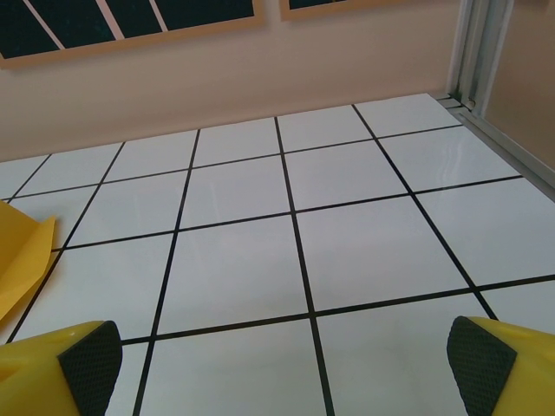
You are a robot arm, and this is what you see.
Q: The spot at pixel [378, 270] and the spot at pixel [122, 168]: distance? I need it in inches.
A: Roughly 12.0 in.
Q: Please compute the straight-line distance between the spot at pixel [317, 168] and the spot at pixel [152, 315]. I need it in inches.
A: Around 7.8 in.
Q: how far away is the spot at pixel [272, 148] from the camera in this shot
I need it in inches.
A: The depth is 14.8 in.
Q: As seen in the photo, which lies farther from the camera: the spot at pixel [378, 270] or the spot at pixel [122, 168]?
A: That would be the spot at pixel [122, 168].
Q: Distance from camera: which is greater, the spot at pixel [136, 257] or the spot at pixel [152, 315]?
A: Farther: the spot at pixel [136, 257]
